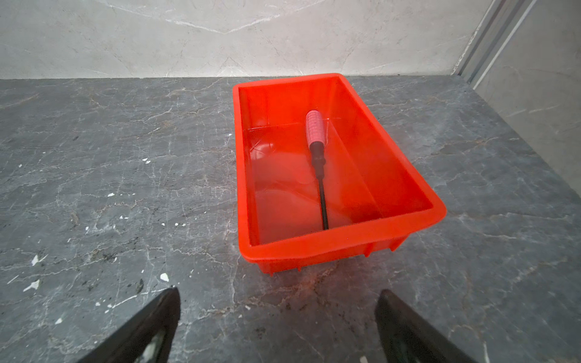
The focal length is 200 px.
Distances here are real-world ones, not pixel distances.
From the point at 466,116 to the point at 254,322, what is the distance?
0.364 m

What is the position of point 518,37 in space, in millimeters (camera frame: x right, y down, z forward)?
(367, -204, 313)

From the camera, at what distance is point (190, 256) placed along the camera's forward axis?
0.601ft

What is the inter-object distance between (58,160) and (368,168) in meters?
0.384

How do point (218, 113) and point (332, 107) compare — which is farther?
point (218, 113)

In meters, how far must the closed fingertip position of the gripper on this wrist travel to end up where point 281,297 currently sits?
0.074

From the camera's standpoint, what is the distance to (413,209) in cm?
14.9

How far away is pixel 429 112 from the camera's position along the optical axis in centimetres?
29.8

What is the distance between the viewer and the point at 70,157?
0.271m

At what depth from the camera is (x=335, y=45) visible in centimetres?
36.3

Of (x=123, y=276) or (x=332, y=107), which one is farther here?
(x=332, y=107)

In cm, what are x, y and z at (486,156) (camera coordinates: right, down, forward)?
(24.6, -2.7, 24.2)

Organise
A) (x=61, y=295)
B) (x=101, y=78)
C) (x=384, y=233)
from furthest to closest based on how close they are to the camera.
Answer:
(x=101, y=78) → (x=61, y=295) → (x=384, y=233)

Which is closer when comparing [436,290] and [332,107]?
[436,290]

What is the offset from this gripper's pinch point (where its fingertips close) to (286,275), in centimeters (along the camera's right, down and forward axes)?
(0.7, 2.3, 7.5)

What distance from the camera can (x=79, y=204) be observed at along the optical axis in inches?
8.80

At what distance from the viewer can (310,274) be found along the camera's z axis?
0.554ft

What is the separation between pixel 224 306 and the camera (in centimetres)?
15.8

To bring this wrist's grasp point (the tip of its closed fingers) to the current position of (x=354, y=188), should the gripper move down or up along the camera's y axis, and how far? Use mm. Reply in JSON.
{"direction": "up", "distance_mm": 43}

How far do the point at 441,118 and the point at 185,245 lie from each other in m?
0.359

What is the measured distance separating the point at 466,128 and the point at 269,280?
1.029ft

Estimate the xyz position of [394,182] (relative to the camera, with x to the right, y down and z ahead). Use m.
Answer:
(0.094, 0.001, 0.165)

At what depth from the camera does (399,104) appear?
0.312m

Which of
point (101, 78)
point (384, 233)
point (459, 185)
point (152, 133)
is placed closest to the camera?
point (384, 233)

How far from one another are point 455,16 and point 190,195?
0.476 metres

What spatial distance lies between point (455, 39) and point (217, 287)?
1.661 feet

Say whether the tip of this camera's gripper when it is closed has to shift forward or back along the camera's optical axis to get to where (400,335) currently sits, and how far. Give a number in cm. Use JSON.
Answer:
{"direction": "back", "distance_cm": 1.7}
